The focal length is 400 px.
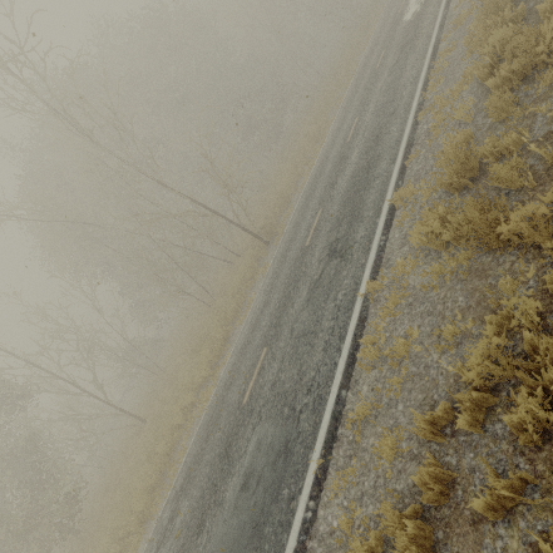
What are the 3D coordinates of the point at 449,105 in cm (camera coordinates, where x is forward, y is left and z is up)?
(895, -390, 382)

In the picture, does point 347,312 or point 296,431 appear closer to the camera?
point 296,431

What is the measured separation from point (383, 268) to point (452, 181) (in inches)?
76.3

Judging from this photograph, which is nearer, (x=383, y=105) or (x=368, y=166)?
(x=368, y=166)

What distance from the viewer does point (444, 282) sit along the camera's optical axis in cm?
570

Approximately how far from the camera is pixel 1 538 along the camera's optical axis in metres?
16.4

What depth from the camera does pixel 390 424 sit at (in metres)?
5.11

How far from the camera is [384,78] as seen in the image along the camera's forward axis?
1489cm

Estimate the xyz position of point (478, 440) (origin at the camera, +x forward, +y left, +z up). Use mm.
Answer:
(3877, -2012, -1633)

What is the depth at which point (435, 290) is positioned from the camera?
5707 mm

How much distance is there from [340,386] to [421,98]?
8173mm

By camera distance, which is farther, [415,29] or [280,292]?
[415,29]

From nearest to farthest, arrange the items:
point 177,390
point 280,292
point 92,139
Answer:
point 280,292 → point 92,139 → point 177,390

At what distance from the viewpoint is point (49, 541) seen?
18.3 meters

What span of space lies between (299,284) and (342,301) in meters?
2.88

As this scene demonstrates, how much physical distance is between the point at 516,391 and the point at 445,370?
1.00 m

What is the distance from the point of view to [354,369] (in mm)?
6477

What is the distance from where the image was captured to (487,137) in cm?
645

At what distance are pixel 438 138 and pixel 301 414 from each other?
6.36 m

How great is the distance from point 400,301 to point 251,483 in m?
4.13

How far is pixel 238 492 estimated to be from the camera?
7.26m

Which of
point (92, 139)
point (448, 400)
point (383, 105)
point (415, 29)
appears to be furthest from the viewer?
point (92, 139)
